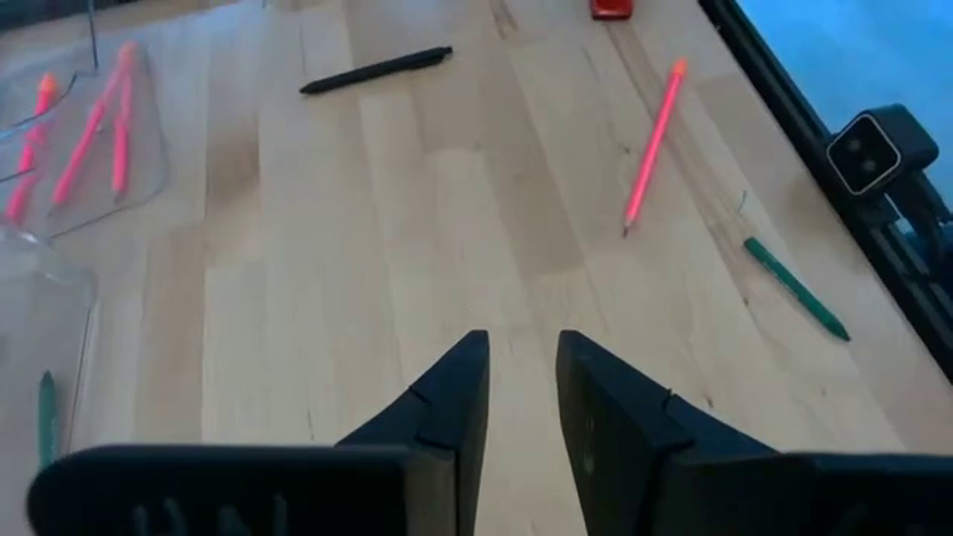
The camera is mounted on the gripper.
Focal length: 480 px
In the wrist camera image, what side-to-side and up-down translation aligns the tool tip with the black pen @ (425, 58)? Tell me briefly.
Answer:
Just 0.063 m to the left and 0.090 m up.
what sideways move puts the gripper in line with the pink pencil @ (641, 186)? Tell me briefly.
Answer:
0.111 m to the right or so.
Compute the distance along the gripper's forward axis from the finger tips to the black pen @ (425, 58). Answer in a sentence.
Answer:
I'd say 0.386 m.
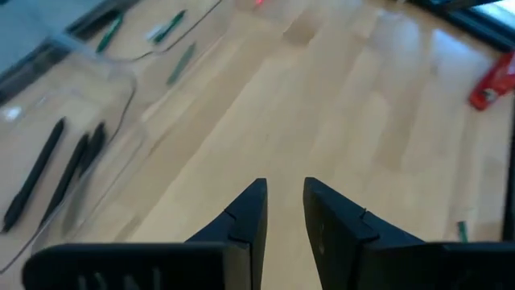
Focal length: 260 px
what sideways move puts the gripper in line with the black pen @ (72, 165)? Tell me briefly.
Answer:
0.244 m to the left or so.
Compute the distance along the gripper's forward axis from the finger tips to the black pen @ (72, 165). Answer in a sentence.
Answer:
I'd say 0.197 m.
